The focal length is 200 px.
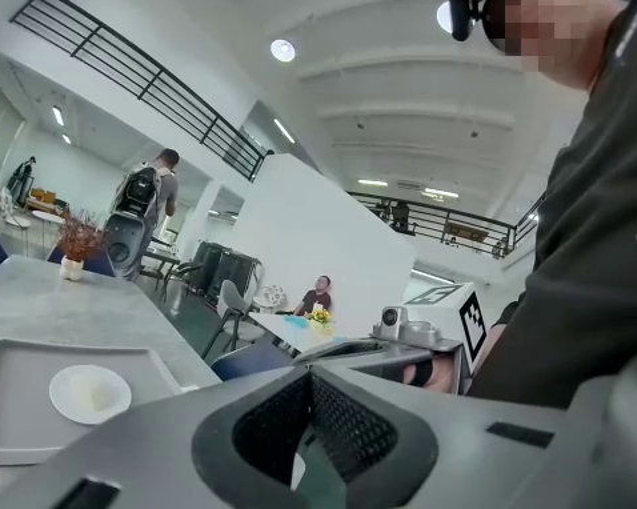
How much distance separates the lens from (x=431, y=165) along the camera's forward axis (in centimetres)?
525.2

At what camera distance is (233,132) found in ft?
12.74

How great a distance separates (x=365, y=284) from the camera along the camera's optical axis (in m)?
2.82

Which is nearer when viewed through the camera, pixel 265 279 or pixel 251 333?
pixel 251 333

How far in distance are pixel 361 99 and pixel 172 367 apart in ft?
19.72

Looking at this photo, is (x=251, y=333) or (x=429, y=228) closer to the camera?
(x=251, y=333)

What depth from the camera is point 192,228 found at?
3.61 metres

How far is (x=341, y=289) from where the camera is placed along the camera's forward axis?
2.91 metres

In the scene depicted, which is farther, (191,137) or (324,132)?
(324,132)

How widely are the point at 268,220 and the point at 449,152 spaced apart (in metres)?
4.88

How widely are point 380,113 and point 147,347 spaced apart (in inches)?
230.62

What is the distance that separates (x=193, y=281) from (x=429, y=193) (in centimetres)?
686.0

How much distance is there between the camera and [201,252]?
11.074 feet

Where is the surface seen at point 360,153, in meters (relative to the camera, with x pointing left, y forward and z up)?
(-1.382, 6.190, 3.275)

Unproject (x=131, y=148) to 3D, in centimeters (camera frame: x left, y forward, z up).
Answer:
(396.3, 306.6, 237.0)

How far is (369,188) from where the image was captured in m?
7.43

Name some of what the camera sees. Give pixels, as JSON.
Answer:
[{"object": "plate", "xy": [89, 391]}]

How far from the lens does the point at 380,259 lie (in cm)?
289.5
